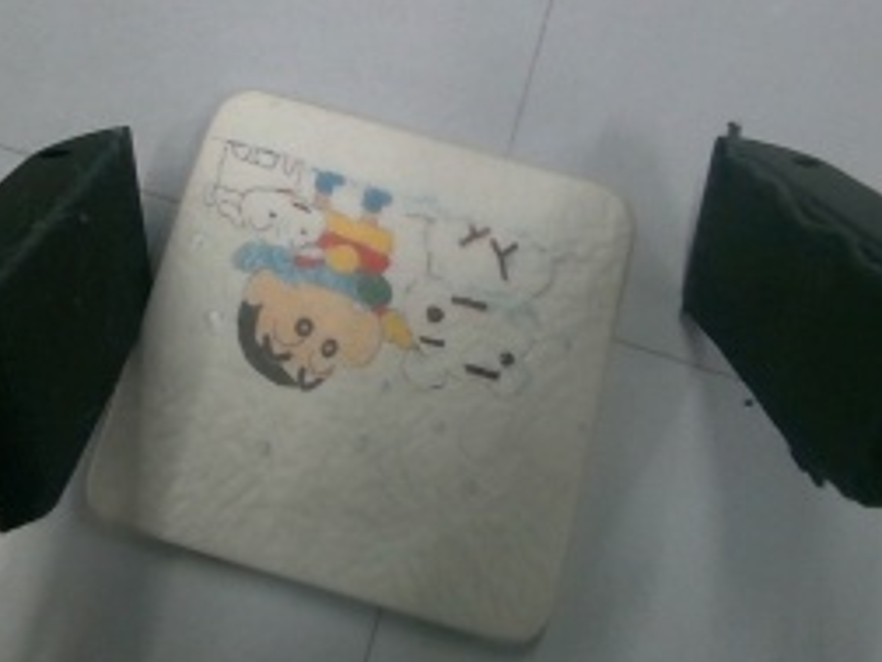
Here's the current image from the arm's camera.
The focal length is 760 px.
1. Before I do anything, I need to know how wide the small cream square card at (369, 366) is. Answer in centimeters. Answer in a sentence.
The real width of the small cream square card at (369, 366) is roughly 5.7 centimeters.
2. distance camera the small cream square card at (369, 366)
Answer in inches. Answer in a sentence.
The small cream square card at (369, 366) appears at a camera distance of 3.7 inches.
